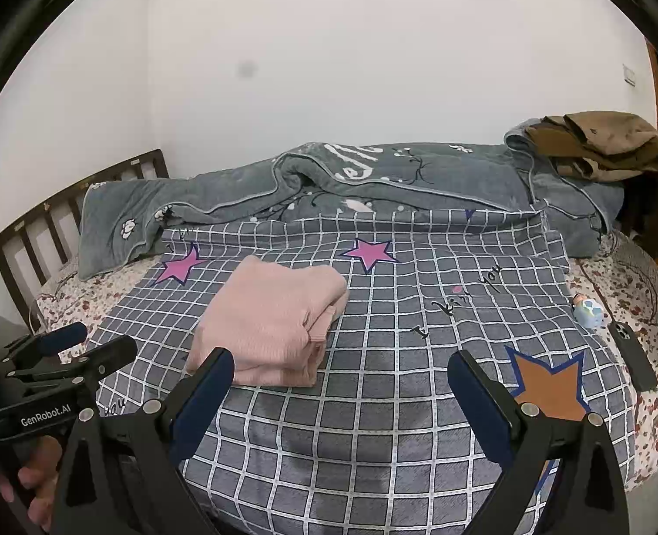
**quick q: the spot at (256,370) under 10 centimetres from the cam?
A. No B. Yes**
A. No

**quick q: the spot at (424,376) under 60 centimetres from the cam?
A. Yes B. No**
A. Yes

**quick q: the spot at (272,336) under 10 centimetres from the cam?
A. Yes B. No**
B. No

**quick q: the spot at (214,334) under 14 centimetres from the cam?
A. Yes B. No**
B. No

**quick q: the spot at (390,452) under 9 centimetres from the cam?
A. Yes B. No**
B. No

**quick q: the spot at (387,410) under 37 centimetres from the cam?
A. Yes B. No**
A. Yes

